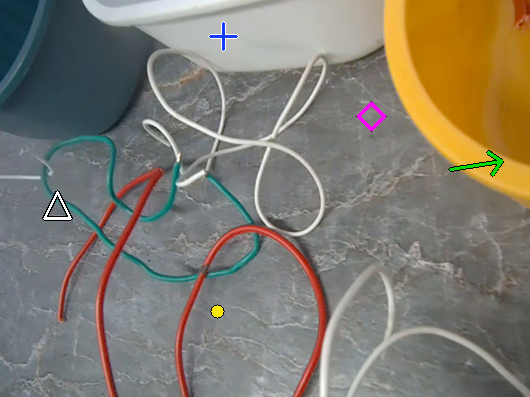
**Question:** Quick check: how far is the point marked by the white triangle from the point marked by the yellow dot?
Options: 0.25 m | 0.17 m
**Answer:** 0.17 m

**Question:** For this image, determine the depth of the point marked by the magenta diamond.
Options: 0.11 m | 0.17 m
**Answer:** 0.17 m

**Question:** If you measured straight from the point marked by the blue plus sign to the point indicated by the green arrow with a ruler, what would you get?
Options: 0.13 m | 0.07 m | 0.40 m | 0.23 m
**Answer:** 0.13 m

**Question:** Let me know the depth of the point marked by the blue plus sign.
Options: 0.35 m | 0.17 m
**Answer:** 0.17 m

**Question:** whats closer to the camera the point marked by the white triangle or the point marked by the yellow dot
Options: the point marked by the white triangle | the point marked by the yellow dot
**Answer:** the point marked by the yellow dot

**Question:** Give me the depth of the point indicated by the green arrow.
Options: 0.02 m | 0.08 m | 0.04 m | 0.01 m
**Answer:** 0.08 m

